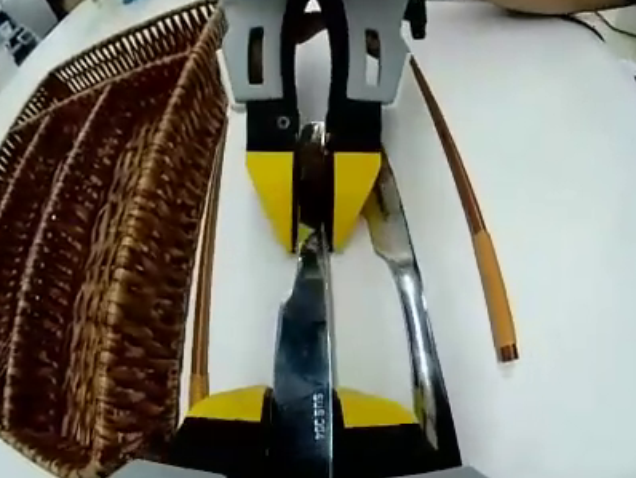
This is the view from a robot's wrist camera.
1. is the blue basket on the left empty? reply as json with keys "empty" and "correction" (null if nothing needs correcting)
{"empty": true, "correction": "the basket on the left is brown, not blue"}
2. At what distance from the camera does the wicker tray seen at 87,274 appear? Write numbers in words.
eighteen centimetres
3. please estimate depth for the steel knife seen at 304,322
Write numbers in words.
eleven centimetres
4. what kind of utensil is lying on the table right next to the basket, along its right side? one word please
chopstick
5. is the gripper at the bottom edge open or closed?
closed, holding something
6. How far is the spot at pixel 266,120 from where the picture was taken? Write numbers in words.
thirteen centimetres
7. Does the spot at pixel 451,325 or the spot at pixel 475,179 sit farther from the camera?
the spot at pixel 475,179
